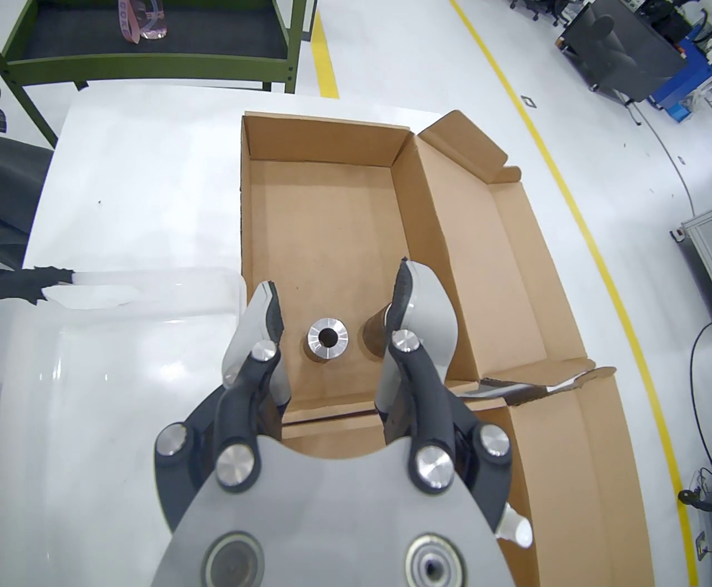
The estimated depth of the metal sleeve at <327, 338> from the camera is 25 centimetres.
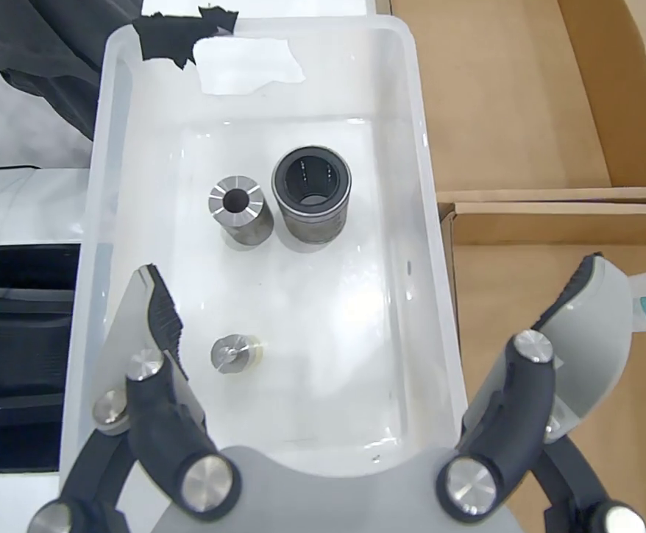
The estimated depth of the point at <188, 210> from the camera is 30 centimetres.
